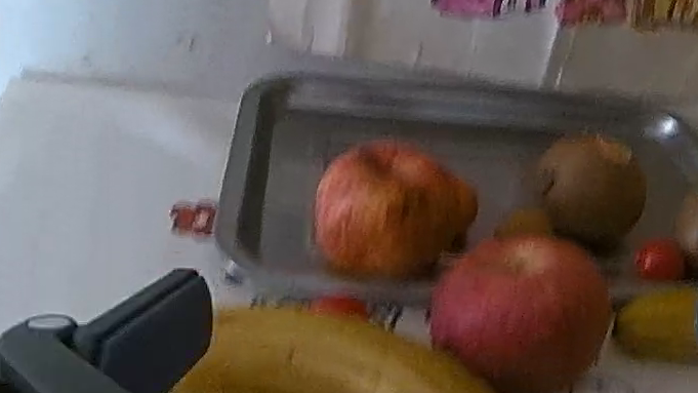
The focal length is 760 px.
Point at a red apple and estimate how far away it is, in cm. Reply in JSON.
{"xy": [525, 310], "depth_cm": 26.9}
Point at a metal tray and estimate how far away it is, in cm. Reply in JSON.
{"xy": [490, 133], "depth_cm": 49.9}
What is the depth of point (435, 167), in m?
0.35
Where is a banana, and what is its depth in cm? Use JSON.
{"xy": [655, 323], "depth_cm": 32.0}
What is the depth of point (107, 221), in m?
0.35
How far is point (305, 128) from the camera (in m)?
0.46
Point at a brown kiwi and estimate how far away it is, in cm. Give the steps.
Pixel: (587, 180)
Edge pixels: (566, 136), (618, 242)
Size in the image = √((618 − 566)² + (242 − 136)²) = 118 px
Real size ≈ 6.5 cm
Depth = focal length × real size / size in the image = 760 × 6.5 / 118 = 41.9 cm
